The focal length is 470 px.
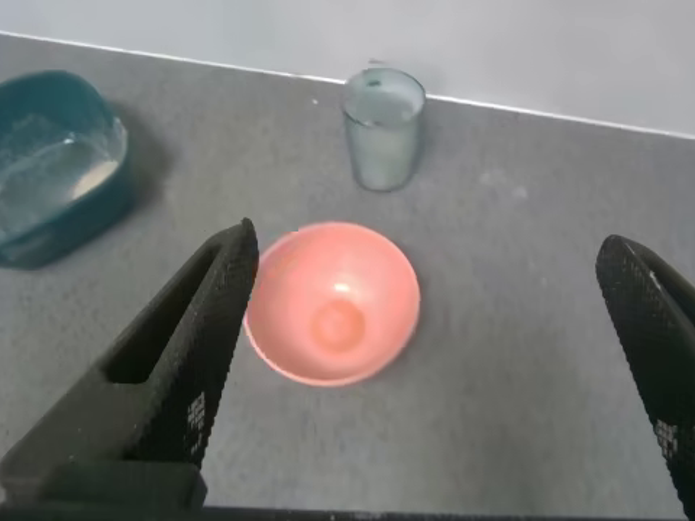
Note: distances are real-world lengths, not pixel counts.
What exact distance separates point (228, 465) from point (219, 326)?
0.357 m

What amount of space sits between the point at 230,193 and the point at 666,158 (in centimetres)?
52.2

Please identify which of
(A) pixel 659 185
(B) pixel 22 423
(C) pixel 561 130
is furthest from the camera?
(C) pixel 561 130

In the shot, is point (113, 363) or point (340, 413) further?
point (340, 413)

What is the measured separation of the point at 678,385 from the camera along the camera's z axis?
8.1 centimetres

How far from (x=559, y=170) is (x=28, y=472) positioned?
1.888 feet

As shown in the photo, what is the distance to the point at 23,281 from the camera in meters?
0.515

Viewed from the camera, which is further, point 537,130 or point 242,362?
point 537,130

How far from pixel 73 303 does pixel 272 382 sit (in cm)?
22.7

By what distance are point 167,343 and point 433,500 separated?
35.8 cm

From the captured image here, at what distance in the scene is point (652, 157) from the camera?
53.9cm

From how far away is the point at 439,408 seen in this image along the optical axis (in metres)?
0.413

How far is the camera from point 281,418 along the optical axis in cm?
42.0

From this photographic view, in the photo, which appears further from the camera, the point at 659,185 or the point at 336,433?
the point at 659,185

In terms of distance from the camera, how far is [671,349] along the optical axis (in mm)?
84

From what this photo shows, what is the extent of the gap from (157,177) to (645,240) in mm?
559

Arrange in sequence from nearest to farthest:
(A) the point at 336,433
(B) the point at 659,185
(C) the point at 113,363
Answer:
(C) the point at 113,363
(A) the point at 336,433
(B) the point at 659,185

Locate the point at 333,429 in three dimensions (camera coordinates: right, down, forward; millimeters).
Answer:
(-11, 148, 412)

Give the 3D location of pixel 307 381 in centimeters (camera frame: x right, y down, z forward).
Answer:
(-3.1, 9.7, 37.8)

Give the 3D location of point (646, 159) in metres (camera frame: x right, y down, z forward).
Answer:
(0.362, -0.122, 0.538)

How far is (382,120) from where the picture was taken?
0.496 m

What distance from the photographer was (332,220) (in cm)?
52.6

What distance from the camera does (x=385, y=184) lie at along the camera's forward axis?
52.8 cm
